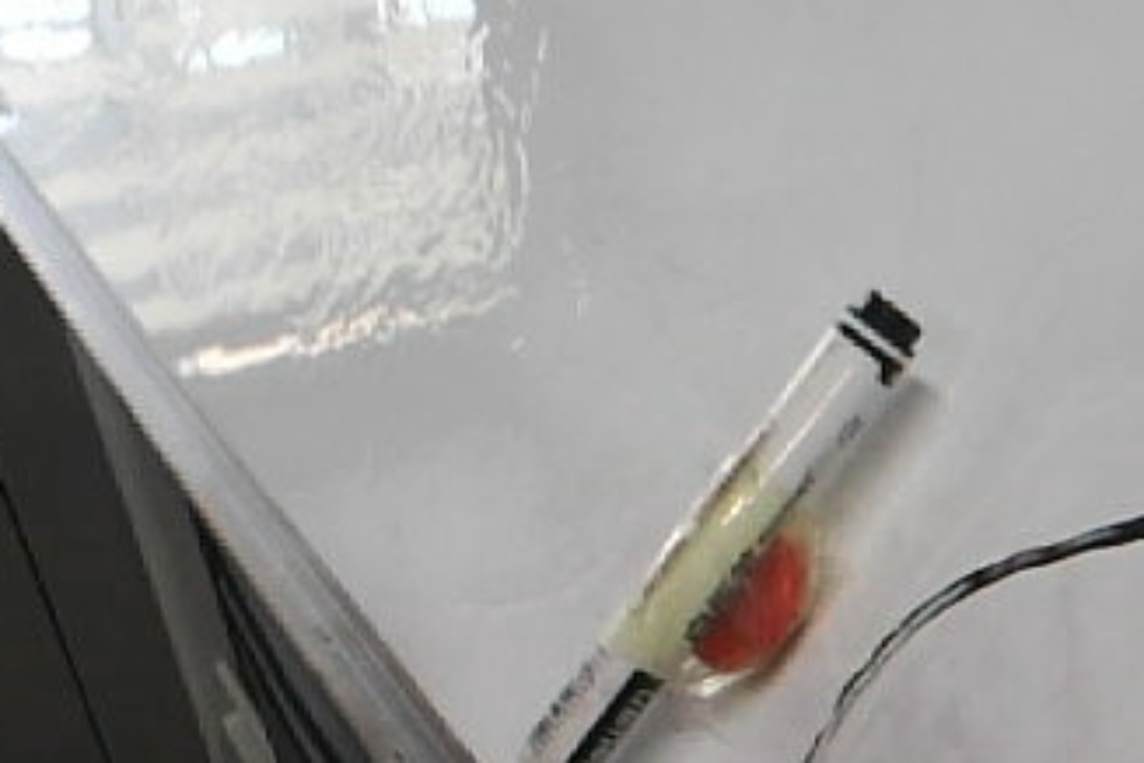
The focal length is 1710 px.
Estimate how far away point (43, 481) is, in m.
1.02
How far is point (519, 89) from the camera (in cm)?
46.9
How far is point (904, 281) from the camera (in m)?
0.34
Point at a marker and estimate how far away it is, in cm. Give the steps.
Position in the image: (725, 582)
Edges: (647, 571), (763, 655)
Size in the image = √((763 - 647)² + (655 - 571)²) = 143 px
Physical size ≈ 2.8 cm
Depth = focal length · physical size / size in the image = 1710 · 2.8 / 143 = 33.5 cm
